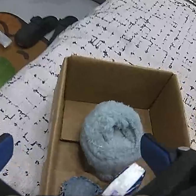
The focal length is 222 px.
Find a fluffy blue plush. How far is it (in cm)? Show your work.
Pixel: (111, 136)
Opposite edges: (84, 157), (139, 116)
Size in pixels = sqrt((139 - 84)**2 + (157 - 116)**2) = 69 px
True size ~ 8.3 cm
Depth = focal length * true size / size in pixels = 222 * 8.3 / 69 = 26.7 cm
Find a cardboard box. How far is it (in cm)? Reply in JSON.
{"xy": [117, 75], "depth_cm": 30.3}
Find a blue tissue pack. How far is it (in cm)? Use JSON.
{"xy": [124, 182], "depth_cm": 21.3}
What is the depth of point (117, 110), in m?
0.27
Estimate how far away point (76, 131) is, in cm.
31.8
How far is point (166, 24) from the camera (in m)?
0.52
